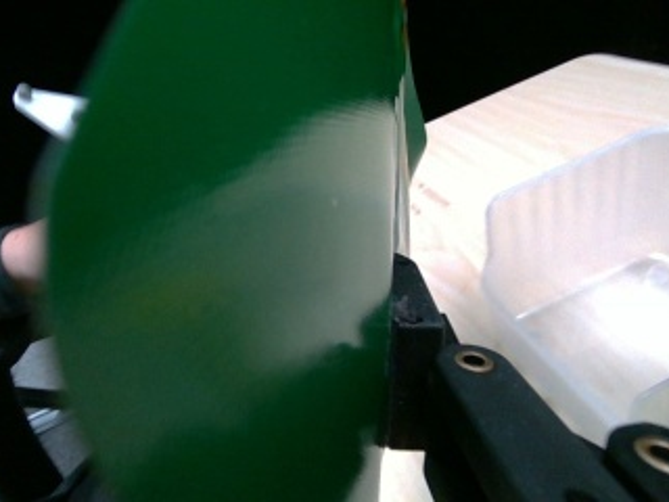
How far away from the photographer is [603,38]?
3.926ft

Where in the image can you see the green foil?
[224, 260]

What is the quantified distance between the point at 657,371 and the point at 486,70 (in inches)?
37.39

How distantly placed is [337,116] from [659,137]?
0.273 metres

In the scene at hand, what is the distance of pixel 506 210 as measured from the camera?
0.257 m

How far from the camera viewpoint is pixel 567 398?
21.6 cm

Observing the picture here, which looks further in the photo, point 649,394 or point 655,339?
point 655,339

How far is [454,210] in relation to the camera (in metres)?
0.404

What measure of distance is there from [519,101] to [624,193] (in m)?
0.295

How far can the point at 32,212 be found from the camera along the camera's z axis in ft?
2.602

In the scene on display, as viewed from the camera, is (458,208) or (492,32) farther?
(492,32)

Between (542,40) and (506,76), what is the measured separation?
13.1 centimetres

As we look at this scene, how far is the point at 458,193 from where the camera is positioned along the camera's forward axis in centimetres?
42.3

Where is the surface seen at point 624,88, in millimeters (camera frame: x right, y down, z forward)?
(308, -173, 489)

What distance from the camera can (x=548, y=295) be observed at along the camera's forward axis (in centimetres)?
29.9

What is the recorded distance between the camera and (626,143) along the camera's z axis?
259 millimetres

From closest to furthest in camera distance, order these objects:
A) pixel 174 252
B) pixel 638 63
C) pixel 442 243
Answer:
pixel 174 252 → pixel 442 243 → pixel 638 63

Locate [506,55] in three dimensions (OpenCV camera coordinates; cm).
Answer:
(40.1, -45.5, 106.3)
